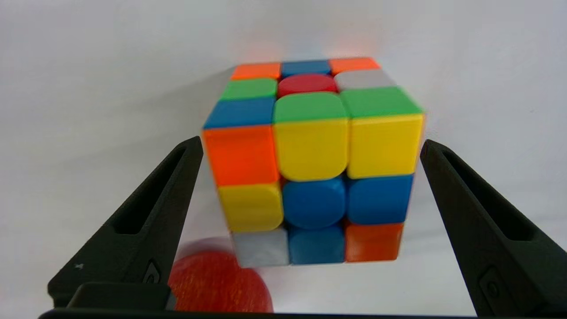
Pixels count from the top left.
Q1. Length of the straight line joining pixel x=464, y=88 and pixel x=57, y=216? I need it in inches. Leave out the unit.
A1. 11.6

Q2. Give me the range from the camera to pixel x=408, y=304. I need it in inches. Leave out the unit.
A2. 10.6

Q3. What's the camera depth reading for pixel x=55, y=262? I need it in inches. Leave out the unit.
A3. 9.3

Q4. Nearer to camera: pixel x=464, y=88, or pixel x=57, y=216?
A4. pixel x=464, y=88

